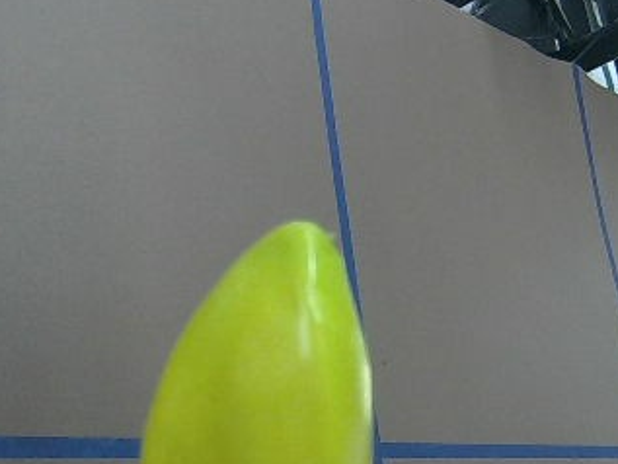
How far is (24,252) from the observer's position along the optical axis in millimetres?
430

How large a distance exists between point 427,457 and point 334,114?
0.806 feet

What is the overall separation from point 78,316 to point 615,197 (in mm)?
677

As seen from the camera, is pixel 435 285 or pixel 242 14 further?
pixel 435 285

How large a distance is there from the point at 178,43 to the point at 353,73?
0.173 meters

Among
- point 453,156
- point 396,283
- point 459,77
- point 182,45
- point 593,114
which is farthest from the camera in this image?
point 593,114

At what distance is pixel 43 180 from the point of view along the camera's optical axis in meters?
0.451

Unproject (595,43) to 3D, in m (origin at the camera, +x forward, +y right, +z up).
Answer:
(1.087, 0.327, 0.217)

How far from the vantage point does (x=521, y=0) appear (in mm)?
1144

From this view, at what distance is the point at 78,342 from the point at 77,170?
93 mm

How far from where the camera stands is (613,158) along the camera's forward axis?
0.994m

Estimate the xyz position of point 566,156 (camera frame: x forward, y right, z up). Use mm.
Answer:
(913, 248, 73)

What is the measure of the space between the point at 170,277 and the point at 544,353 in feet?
1.274

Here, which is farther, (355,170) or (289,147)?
(355,170)

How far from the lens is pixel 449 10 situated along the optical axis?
82.9cm

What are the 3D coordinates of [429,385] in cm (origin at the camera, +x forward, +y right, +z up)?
(63.8, 8.3, -10.6)

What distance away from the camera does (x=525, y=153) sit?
0.851 meters

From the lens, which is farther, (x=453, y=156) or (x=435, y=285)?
(x=453, y=156)

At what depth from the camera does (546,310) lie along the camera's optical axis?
31.09 inches

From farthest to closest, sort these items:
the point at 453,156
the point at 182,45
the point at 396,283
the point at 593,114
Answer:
the point at 593,114
the point at 453,156
the point at 396,283
the point at 182,45

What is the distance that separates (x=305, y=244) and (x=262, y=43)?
491mm

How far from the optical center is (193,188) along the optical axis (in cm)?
52.8

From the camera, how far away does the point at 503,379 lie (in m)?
0.709
